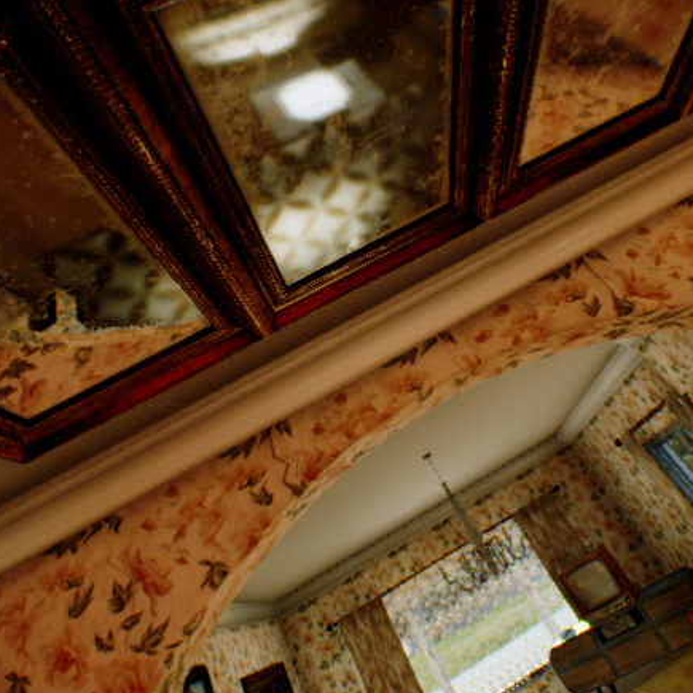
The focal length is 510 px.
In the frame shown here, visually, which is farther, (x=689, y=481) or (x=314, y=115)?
(x=689, y=481)

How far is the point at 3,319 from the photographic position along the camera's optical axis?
139cm

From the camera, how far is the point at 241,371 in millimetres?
2254

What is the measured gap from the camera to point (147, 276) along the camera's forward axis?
1503mm

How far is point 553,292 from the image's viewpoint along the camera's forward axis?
2.32 m

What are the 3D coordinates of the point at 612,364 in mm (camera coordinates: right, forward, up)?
(3056, 5903, -169)

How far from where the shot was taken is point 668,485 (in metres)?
6.17

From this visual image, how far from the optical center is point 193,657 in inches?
86.1

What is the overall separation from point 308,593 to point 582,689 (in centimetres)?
392

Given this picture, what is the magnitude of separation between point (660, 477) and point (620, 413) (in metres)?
0.82

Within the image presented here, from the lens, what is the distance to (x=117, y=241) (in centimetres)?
135

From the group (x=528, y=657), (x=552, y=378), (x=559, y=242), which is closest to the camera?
(x=559, y=242)

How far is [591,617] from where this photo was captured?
6.90 metres

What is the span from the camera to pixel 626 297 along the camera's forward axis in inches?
88.7

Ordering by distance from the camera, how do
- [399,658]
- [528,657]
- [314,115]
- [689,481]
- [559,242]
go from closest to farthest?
[314,115], [559,242], [689,481], [399,658], [528,657]

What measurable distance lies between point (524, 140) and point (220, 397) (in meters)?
1.60

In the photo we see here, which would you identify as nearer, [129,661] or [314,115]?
[314,115]

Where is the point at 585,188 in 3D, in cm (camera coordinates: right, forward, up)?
(114, 237, 76)

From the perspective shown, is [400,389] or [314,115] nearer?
[314,115]

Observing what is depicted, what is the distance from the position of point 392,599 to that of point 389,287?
734 cm

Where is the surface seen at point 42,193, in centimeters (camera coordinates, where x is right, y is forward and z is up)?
(-70, 114, 35)

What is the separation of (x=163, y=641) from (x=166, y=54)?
1967 mm

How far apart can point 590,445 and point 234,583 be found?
23.5 ft
